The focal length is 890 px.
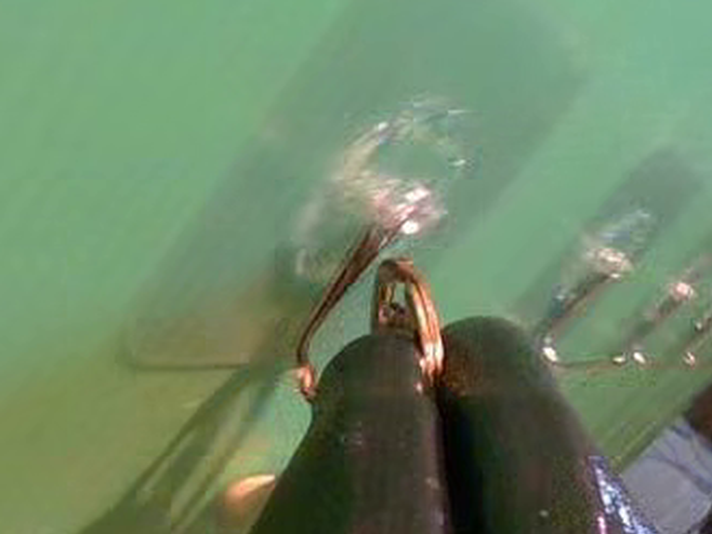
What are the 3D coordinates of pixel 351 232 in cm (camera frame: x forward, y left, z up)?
(11.3, 0.1, 0.4)

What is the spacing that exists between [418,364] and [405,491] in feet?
0.073

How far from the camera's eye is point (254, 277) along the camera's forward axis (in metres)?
0.107

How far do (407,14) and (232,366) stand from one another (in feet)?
0.166

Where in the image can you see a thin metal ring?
[416, 297]

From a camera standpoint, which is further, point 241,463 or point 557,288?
point 557,288

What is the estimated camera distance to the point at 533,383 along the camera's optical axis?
0.081 metres

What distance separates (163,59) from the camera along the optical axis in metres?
0.077

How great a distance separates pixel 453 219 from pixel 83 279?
0.058 m

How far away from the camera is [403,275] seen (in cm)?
10.2

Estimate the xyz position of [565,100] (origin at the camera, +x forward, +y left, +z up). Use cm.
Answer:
(12.7, -3.0, 2.4)

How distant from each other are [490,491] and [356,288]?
0.056m

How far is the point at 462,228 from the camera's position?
0.428 ft

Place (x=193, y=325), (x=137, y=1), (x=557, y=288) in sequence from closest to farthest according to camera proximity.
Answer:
1. (x=137, y=1)
2. (x=193, y=325)
3. (x=557, y=288)

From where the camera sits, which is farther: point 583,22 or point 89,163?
point 583,22

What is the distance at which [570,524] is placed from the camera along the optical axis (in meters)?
0.064

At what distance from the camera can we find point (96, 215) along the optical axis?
0.271 ft

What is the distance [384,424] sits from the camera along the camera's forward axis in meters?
0.072
